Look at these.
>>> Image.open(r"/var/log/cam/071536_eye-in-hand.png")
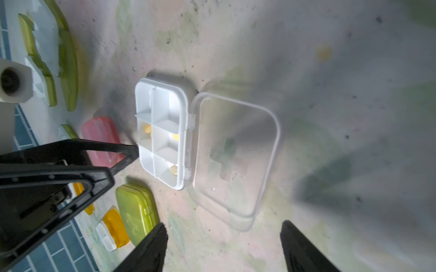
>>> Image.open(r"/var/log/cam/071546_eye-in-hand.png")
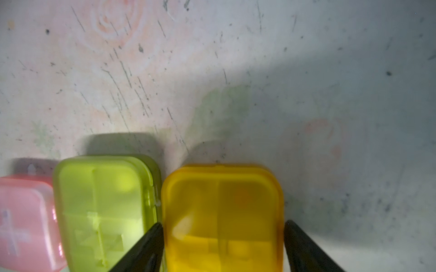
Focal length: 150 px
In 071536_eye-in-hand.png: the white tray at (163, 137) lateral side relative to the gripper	left
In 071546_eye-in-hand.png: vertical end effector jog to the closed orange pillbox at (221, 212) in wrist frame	0.7 inches up
